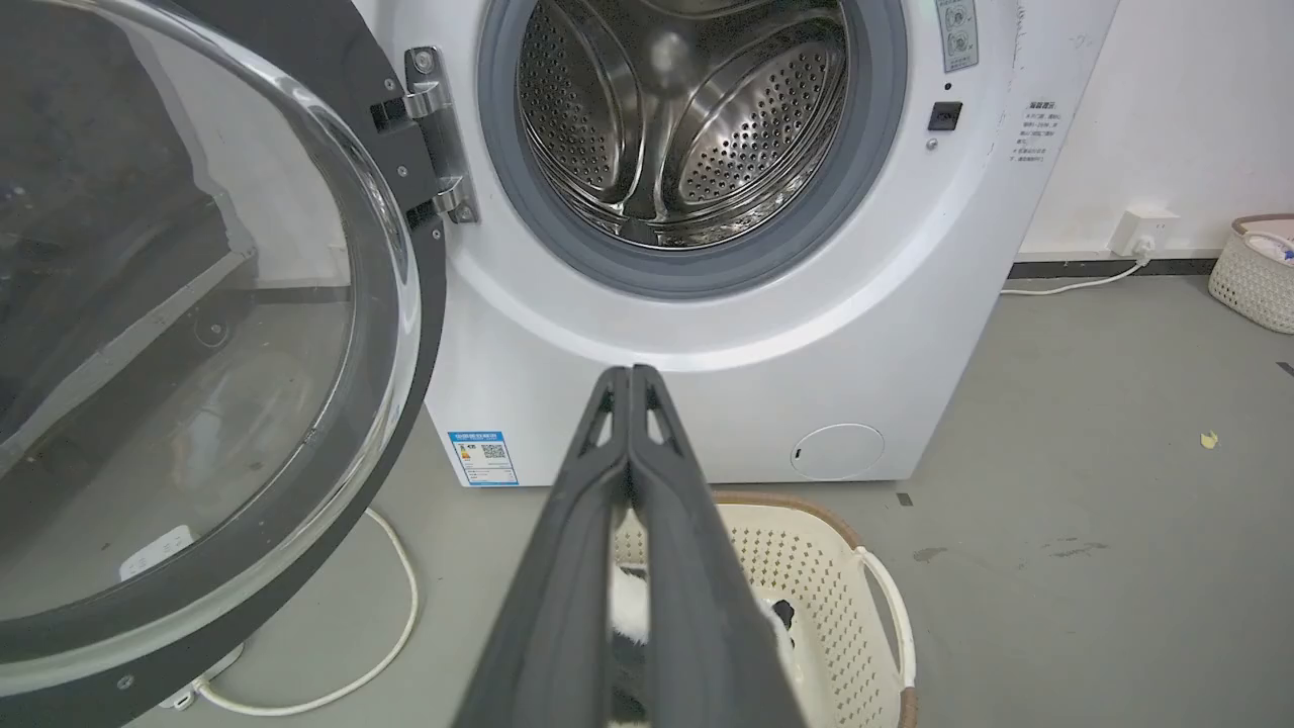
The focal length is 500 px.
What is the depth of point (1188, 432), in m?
0.71
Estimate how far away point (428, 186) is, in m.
0.38
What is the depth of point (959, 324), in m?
0.49
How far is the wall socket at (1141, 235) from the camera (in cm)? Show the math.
Real size: about 10.2 cm
Opposite edges: (1131, 256), (1155, 208)
Size in the image = sqrt((1155 - 1131)^2 + (256 - 208)^2) = 54 px
Depth = focal length * real size / size in the image = 500 * 10.2 / 54 = 94.4 cm
